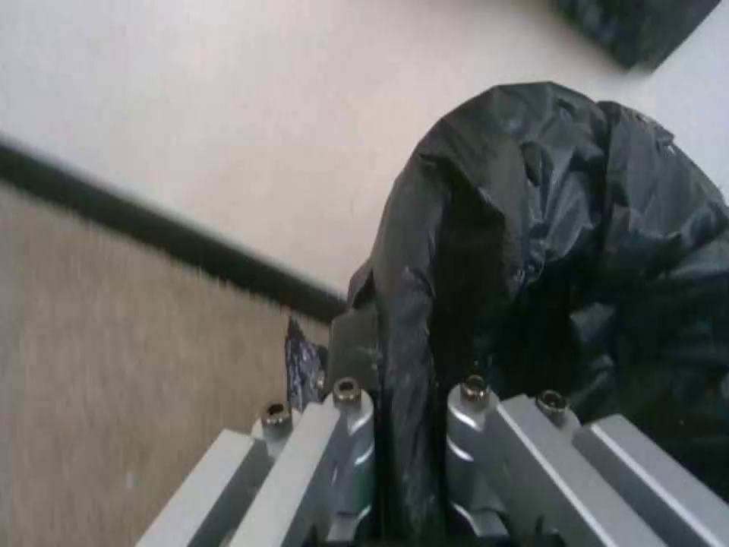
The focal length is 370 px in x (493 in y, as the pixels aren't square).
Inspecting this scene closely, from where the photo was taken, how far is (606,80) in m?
0.375

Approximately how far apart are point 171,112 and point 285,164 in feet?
0.444

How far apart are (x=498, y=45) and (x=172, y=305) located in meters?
0.432

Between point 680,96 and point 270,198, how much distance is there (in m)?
0.467

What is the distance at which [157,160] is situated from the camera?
458 mm

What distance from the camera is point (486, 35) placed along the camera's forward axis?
0.356m

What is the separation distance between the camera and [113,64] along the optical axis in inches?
15.59

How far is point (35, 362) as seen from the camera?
1.207ft

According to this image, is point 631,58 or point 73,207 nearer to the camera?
point 631,58

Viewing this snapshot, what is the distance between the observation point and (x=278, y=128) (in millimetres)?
424

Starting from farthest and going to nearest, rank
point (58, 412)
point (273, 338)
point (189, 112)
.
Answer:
point (273, 338)
point (189, 112)
point (58, 412)

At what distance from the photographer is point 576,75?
374 millimetres

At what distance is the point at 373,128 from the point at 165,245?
0.996 ft

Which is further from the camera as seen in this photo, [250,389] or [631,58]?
[250,389]

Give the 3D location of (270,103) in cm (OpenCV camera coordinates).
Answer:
(-10.5, -14.5, 40.8)

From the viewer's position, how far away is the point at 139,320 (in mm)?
433

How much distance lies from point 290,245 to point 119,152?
228 millimetres

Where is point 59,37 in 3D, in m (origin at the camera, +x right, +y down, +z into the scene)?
(-0.323, -0.190, 0.384)

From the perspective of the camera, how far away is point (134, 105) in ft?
1.378

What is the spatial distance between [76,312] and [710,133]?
2.350 feet

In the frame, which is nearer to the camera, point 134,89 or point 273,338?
point 134,89

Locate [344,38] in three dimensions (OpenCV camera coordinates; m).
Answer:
(-0.021, -0.178, 0.365)

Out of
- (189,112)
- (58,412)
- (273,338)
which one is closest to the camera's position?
(58,412)
